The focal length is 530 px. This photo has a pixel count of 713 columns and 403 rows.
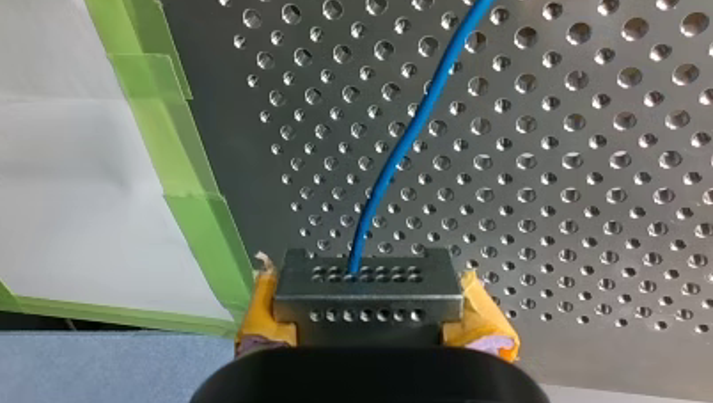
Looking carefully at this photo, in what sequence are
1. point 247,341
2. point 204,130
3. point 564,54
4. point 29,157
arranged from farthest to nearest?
1. point 29,157
2. point 204,130
3. point 564,54
4. point 247,341

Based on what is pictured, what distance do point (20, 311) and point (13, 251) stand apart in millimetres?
100

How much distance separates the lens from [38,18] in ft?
0.948

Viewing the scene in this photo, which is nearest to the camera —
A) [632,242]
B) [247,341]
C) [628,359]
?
[247,341]

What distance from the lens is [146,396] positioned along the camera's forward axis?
50.6 cm

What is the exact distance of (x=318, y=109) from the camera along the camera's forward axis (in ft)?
0.899

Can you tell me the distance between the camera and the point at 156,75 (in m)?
0.289

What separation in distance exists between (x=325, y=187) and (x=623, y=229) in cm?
15.8

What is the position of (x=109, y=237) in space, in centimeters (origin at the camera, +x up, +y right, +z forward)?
(-2.6, -18.4, 39.8)

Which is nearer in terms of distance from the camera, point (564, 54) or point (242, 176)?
point (564, 54)

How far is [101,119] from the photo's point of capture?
323 mm

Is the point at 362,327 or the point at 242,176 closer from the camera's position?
the point at 362,327

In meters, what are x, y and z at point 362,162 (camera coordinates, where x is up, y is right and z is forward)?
(0.021, 0.003, 0.291)

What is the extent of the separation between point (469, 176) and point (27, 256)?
15.14 inches

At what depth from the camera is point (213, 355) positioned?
469 mm

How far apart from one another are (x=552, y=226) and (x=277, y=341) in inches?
8.14

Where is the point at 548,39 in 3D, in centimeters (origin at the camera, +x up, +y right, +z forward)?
(6.6, 7.9, 22.3)

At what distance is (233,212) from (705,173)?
0.257 m

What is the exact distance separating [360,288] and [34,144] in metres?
0.328

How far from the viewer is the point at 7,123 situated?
0.352 meters

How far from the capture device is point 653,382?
1.099 feet

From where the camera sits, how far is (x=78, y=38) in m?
0.289

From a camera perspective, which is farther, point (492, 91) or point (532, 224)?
point (532, 224)
